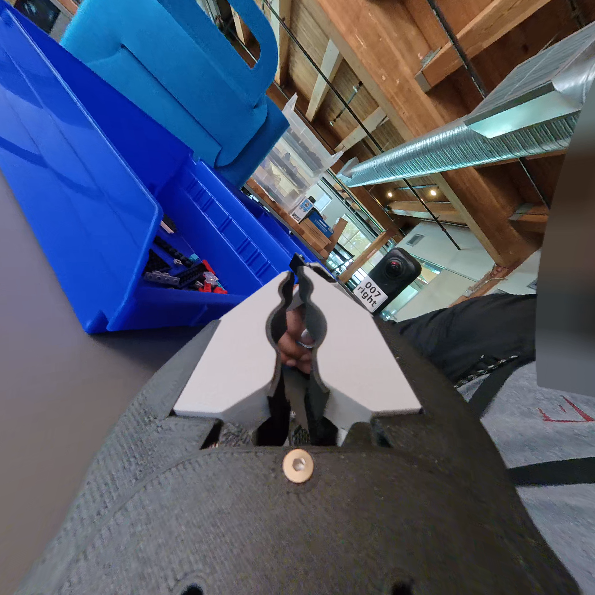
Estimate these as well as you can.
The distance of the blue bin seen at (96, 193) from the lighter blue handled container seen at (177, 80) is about 39.8 centimeters.
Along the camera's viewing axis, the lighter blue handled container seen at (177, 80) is 40.7 centimeters out.
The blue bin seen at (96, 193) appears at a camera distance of 14.7 centimeters.
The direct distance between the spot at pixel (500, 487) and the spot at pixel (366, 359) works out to 3.9 centimeters.
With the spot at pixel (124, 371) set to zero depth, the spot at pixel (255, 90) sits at 27.1 centimeters.
